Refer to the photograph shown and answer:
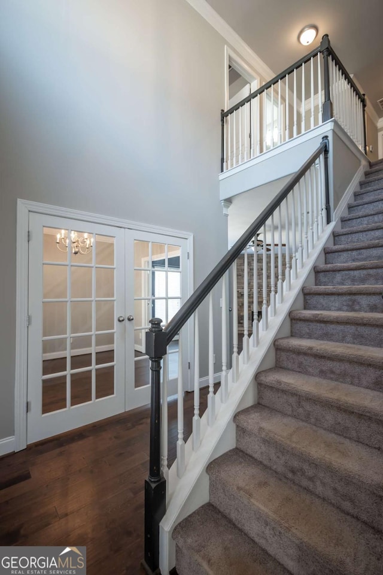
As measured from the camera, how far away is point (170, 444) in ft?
6.77

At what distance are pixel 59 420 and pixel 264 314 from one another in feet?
6.37

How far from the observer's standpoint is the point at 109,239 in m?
2.59

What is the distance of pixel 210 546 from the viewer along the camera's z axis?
39.6 inches

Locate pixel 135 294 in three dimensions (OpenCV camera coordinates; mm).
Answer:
(-619, 76, 2807)

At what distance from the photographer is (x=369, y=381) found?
1290 mm

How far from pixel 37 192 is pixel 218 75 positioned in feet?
10.5

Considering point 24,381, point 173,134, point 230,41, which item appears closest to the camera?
point 24,381

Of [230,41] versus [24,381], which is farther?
[230,41]

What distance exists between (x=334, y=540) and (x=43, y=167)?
2826mm

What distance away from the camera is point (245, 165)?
3.38 meters

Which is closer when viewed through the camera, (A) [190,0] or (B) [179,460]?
(B) [179,460]

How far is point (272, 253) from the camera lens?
6.18 ft

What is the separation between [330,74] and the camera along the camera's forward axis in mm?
2836

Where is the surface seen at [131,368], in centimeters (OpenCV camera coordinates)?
(-62, 84, 262)

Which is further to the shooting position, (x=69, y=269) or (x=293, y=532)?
(x=69, y=269)

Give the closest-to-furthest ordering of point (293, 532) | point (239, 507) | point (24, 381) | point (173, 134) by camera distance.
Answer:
1. point (293, 532)
2. point (239, 507)
3. point (24, 381)
4. point (173, 134)

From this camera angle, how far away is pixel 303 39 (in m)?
4.08

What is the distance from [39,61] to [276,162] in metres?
2.56

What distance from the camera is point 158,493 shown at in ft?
3.59

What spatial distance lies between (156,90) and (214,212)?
155 centimetres

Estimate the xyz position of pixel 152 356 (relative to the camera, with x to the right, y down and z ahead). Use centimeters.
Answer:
(-17, 30, 110)

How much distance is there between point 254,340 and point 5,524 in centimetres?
169
